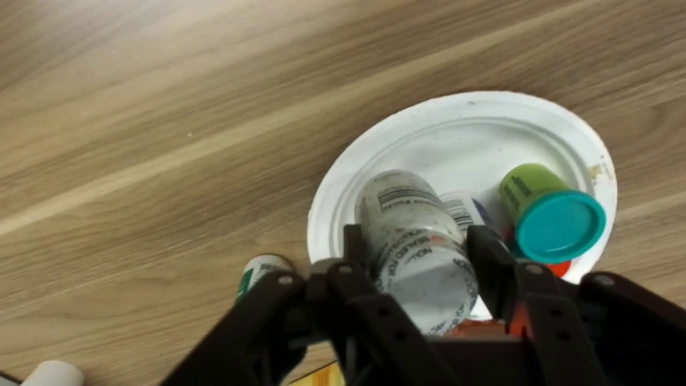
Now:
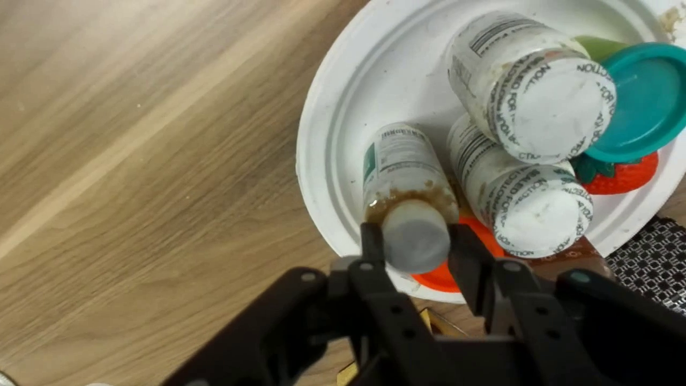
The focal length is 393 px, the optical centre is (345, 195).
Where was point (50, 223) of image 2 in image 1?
[70, 211]
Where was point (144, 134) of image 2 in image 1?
[186, 157]
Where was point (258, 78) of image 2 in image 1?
[296, 137]
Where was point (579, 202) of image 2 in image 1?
hidden
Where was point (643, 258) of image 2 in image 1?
hidden
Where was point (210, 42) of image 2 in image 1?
[266, 102]
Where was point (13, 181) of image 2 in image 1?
[50, 169]
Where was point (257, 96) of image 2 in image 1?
[290, 150]
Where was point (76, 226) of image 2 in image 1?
[95, 218]
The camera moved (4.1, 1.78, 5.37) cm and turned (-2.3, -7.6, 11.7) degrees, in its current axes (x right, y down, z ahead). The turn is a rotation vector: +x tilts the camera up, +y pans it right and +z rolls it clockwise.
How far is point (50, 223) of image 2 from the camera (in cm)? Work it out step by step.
Same point in image 1: (70, 211)
Lens distortion: small
Without the rotation = (70, 211) rotated by (2.3, 7.6, -11.7) degrees = (148, 241)
Disparity in x = 148 − 50 = 98 px
Pixels from centre = 148 − 345 = -197 px
Depth = (focal length × move right − pixels from centre × move ahead) / disparity = (393 × 4.1 − (-197) × 5.37) / 98 = (1611.3 − (-1057.89)) / 98 = 2669.19 / 98 = 27.2 cm
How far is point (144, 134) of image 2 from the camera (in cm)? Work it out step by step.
Same point in image 1: (186, 157)
Lens distortion: small
Without the rotation = (186, 157) rotated by (2.3, 7.6, -11.7) degrees = (237, 170)
Disparity in x = 237 − 144 = 93 px
Pixels from centre = 237 − 345 = -108 px
Depth = (focal length × move right − pixels from centre × move ahead) / disparity = (393 × 4.1 − (-108) × 5.37) / 93 = (1611.3 − (-579.96)) / 93 = 2191.26 / 93 = 23.6 cm
